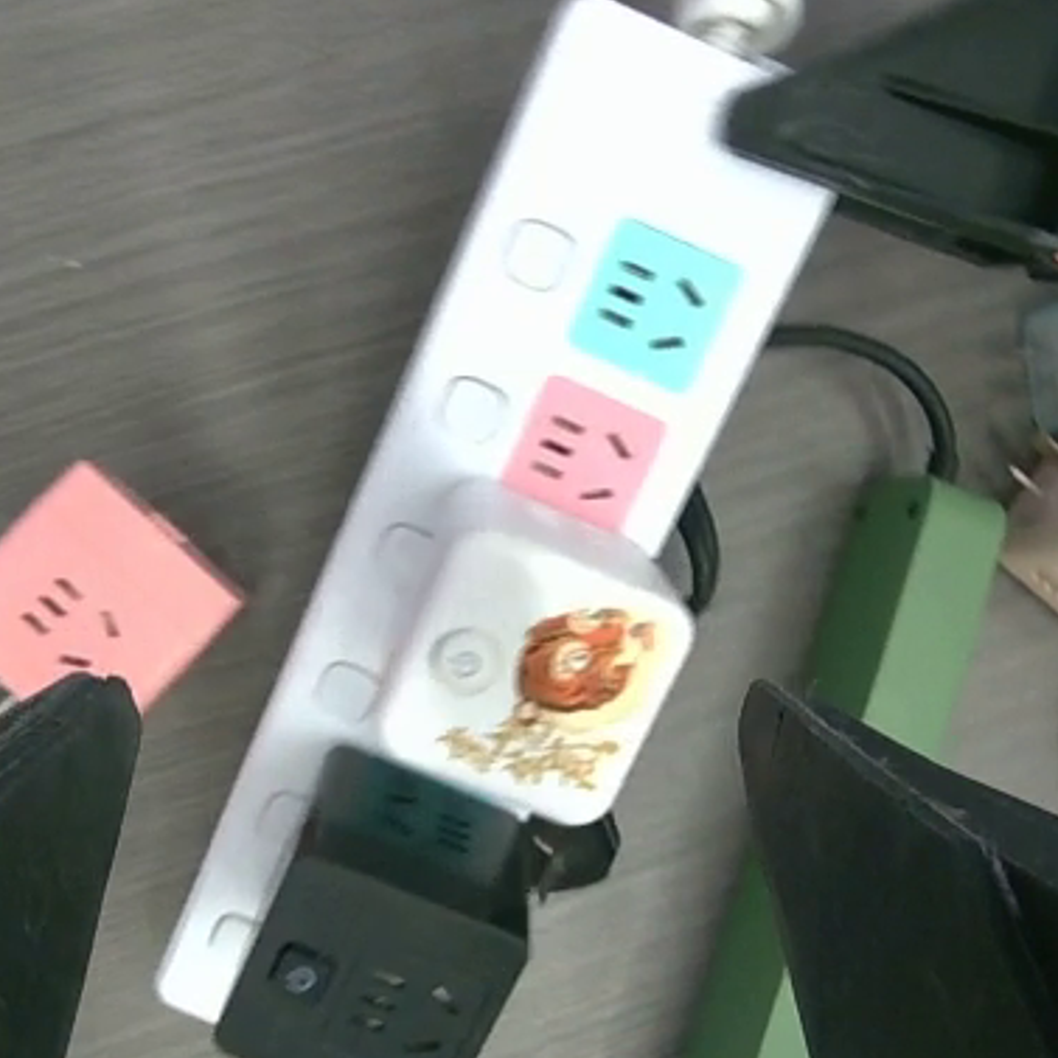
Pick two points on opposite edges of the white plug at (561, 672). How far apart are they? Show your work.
True size ≈ 5.3 cm
Edges: (420, 612), (655, 712)
Size in pixels = √((655 - 420)² + (712 - 612)²) = 255 px
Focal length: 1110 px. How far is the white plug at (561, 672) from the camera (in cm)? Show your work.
Distance from the camera = focal length × true size / size in pixels = 1110 × 5.3 / 255 = 23.1 cm
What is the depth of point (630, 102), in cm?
25.9
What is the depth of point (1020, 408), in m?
0.39
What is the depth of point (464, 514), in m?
0.24
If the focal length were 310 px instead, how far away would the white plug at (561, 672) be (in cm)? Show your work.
Distance from the camera = focal length × true size / size in pixels = 310 × 5.3 / 255 = 6.4 cm
